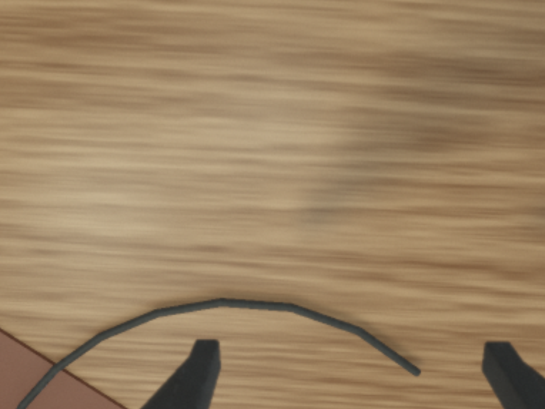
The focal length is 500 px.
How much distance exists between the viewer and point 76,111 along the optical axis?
158 millimetres

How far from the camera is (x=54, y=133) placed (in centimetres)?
16.1

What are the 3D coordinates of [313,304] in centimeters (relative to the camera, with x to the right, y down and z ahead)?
(1.5, 3.6, 17.6)

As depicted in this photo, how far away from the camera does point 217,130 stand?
0.519 feet

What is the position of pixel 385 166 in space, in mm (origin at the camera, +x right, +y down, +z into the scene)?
(36, -12, 159)

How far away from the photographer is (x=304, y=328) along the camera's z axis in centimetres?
17.9

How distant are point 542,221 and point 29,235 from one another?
173 millimetres

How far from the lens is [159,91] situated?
15.5cm

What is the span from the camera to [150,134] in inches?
6.28

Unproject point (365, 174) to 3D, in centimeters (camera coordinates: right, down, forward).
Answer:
(3.0, -1.0, 16.0)

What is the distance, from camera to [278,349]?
182 mm

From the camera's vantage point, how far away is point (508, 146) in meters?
0.155

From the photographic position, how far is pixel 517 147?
15.6 centimetres
